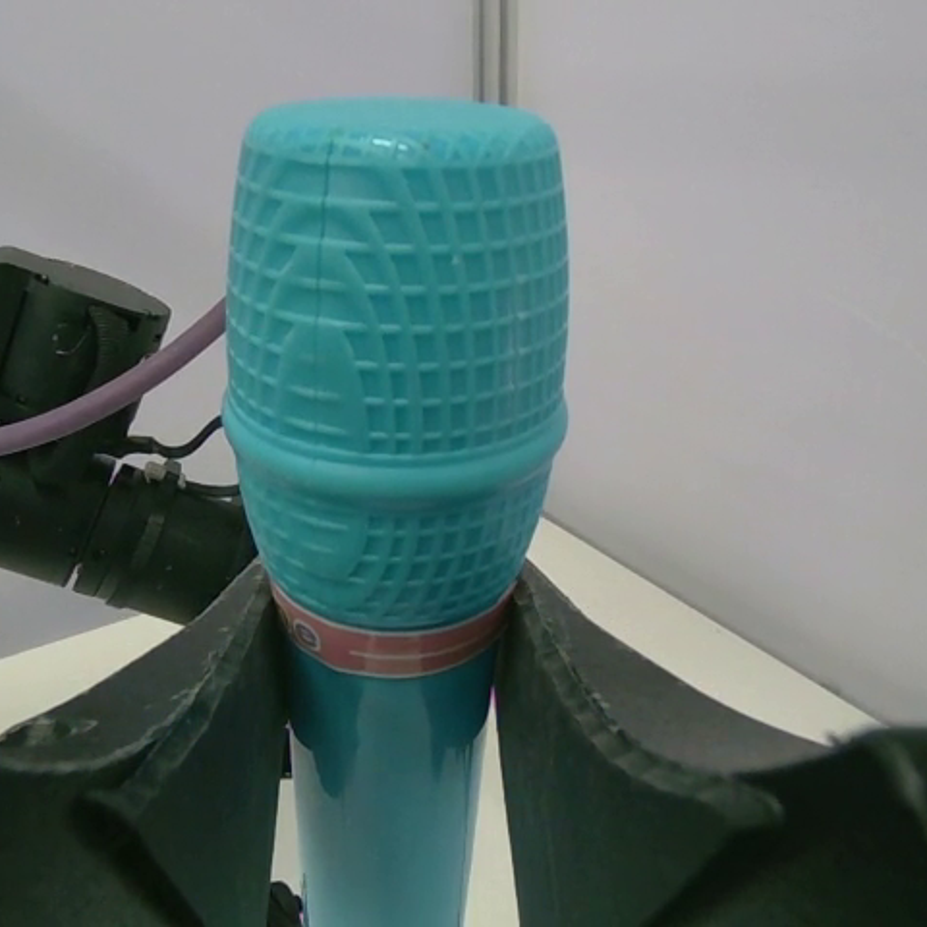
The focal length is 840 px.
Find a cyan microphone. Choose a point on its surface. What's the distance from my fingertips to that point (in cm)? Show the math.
Where the fingertips would meet: at (397, 571), depth ≈ 14.9 cm
Cyan microphone: at (394, 416), depth ≈ 9.1 cm
Ahead = object depth - fingertip depth = 9.1 - 14.9 = -5.8 cm
Right of the fingertips ≈ 0.0 cm
Down from the fingertips ≈ -2.4 cm
Total distance = √(ahead² + right² + down²) = √((-5.8)² + 0.0² + (-2.4)²) = 6.3 cm
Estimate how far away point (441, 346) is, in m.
0.09
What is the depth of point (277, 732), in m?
0.12
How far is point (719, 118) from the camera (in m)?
0.59
